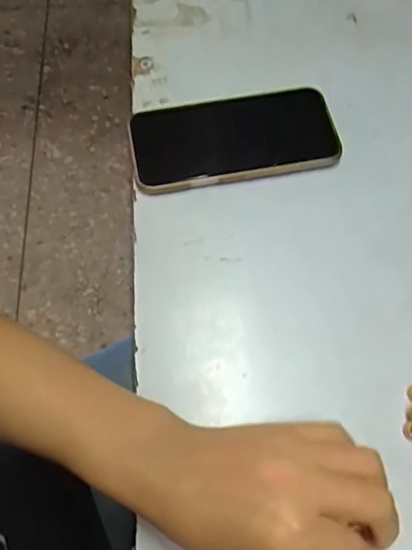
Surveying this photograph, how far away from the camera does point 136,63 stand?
46.1 cm

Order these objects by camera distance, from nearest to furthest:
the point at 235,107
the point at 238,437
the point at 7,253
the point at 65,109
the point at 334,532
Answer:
the point at 334,532 < the point at 238,437 < the point at 235,107 < the point at 7,253 < the point at 65,109

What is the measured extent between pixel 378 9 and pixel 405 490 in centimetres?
43.1

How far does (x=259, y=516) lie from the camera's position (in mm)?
243

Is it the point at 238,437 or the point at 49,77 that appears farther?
the point at 49,77

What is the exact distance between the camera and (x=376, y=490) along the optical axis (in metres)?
0.26

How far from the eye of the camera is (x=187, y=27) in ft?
1.60

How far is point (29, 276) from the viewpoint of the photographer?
123.1 cm

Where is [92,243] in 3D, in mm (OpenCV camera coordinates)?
(-274, -75, 1249)

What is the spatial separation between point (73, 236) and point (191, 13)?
2.821ft

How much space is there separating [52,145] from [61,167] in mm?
92

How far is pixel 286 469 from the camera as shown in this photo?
0.843 ft

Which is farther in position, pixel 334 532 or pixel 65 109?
pixel 65 109

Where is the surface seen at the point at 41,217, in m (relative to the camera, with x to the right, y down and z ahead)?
(-0.406, -0.141, 1.279)

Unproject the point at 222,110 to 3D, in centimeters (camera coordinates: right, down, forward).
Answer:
(1.3, -13.7, 43.2)

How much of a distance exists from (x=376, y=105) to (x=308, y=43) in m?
0.09

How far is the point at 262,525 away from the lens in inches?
9.50

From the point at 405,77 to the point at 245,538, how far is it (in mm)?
406

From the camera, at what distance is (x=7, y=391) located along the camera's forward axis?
28.8cm

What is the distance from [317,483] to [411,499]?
0.317ft

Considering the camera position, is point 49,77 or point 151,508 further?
point 49,77

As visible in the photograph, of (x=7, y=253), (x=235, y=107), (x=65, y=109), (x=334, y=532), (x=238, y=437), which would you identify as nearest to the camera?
(x=334, y=532)

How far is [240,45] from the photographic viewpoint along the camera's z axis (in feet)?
1.57
